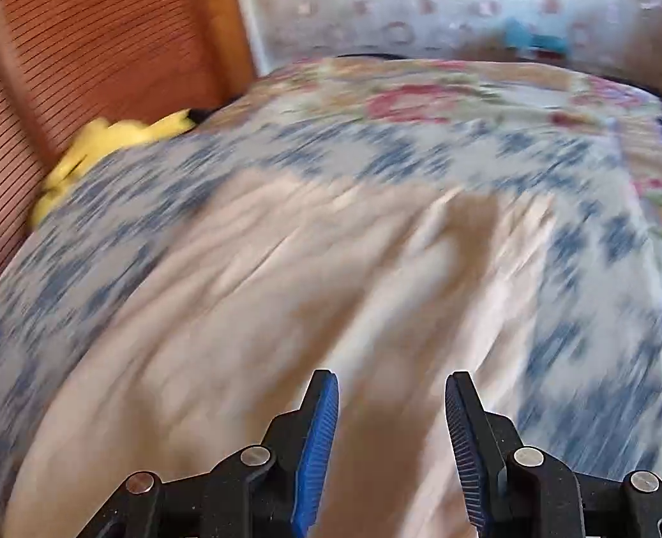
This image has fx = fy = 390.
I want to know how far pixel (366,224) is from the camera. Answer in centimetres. ~24.9 cm.
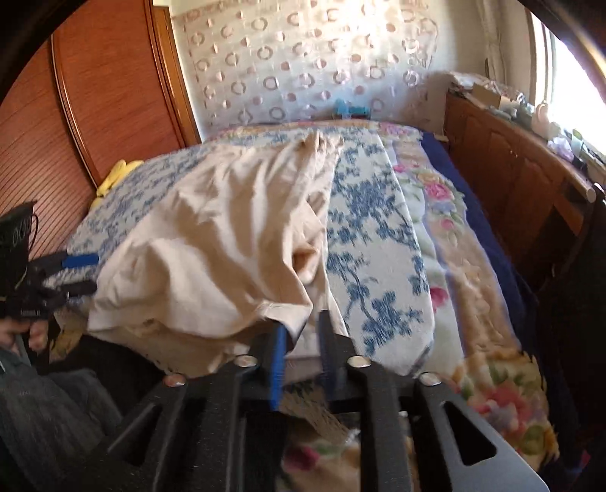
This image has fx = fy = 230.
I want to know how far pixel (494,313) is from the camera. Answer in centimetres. ~40.7 cm.
